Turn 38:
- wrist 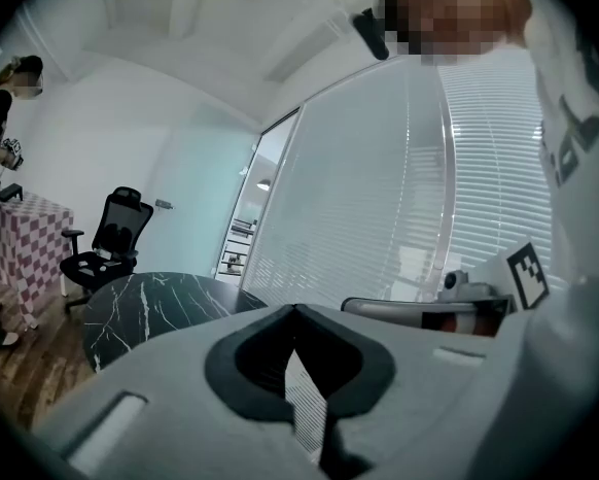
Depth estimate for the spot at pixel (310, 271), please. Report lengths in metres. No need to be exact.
0.76 metres

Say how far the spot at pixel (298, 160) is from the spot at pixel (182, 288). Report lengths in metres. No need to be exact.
1.09 metres

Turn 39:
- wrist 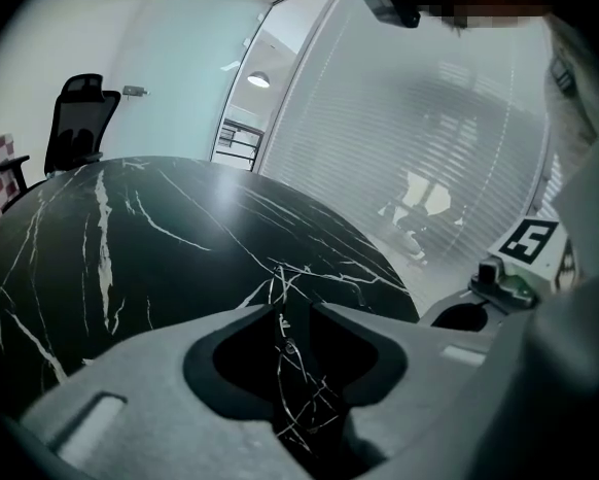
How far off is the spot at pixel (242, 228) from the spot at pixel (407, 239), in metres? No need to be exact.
0.50 metres

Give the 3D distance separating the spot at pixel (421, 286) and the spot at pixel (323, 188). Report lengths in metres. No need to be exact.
0.52 metres

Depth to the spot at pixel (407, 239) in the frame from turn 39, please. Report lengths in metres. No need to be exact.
0.46 metres

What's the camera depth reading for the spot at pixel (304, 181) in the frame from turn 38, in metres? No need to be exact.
0.97 metres

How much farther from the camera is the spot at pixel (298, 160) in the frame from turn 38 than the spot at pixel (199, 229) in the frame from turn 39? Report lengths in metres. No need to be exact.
0.89 metres

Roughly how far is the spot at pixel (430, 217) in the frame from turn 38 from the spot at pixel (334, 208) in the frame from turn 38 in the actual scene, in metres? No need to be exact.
0.42 metres

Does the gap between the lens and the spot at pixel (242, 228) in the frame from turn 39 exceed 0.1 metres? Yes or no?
yes

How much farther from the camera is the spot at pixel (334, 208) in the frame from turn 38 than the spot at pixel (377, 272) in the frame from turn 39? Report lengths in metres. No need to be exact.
0.47 metres

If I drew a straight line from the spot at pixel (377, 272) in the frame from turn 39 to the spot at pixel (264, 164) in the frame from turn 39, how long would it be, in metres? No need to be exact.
0.81 metres

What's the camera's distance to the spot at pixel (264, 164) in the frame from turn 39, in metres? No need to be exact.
0.82 metres

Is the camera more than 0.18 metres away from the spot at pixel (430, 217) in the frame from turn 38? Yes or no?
yes

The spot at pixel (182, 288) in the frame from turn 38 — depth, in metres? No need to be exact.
0.64 metres

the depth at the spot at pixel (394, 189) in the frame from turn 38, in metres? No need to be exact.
0.55 metres

